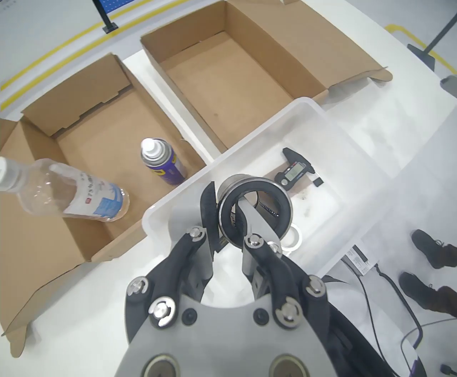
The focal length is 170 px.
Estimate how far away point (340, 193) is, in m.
0.311
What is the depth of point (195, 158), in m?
0.295
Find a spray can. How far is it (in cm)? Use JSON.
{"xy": [159, 156], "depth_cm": 22.2}
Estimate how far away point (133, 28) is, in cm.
156.0
